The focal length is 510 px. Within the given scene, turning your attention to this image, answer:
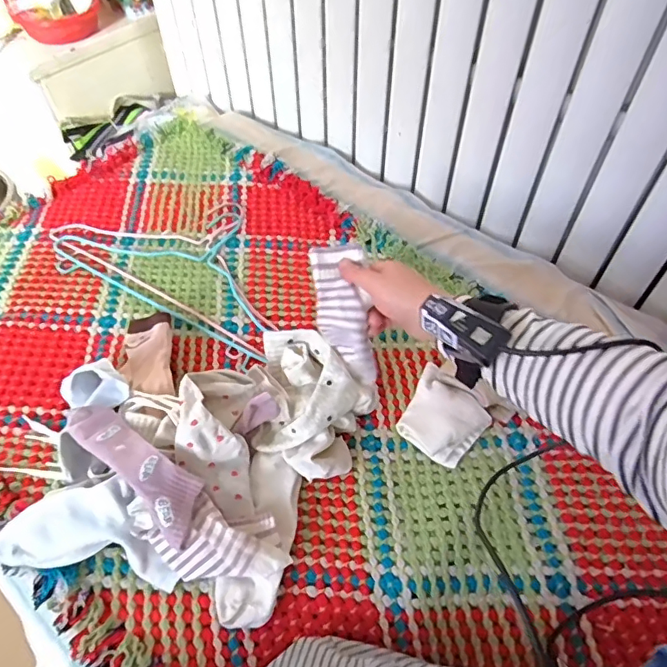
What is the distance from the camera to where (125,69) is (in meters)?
1.14

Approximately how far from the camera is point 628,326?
0.67 meters

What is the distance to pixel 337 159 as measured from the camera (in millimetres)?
917

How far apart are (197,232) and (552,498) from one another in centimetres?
60.0

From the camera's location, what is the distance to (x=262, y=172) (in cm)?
85.9

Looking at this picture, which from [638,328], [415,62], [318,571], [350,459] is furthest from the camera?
[415,62]

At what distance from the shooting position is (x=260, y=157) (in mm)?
872

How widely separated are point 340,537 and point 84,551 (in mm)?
251

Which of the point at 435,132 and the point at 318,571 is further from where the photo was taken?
the point at 435,132

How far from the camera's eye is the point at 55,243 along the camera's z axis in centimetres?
77.6

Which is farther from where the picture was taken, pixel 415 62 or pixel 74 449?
pixel 415 62

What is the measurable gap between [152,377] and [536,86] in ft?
1.98

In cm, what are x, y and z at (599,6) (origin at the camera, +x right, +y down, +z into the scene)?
(29.2, -36.0, 56.4)

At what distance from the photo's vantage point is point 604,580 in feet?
1.66

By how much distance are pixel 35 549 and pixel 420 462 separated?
0.40m

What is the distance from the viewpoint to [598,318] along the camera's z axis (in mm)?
685

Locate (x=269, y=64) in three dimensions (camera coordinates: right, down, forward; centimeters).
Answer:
(-11.9, -49.9, 95.4)

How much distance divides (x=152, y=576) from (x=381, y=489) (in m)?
0.25

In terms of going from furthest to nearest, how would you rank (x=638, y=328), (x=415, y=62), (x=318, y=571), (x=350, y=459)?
(x=415, y=62) → (x=638, y=328) → (x=350, y=459) → (x=318, y=571)

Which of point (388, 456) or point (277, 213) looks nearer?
point (388, 456)

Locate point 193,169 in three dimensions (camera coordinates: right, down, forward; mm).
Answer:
(-239, -280, 875)

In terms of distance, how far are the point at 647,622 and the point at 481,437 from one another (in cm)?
22.5

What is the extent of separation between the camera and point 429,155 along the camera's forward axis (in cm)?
82.9
